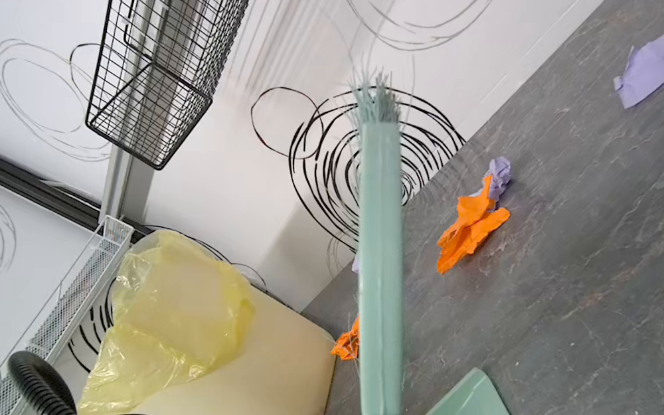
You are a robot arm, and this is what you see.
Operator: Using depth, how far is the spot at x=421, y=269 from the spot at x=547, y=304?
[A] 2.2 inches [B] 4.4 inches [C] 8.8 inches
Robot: [C]
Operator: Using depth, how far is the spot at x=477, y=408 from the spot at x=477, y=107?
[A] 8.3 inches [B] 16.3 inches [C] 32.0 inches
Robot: [B]
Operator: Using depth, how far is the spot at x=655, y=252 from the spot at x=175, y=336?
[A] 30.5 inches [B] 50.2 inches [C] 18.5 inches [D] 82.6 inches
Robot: [C]
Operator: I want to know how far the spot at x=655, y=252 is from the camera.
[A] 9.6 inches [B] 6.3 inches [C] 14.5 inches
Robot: [A]
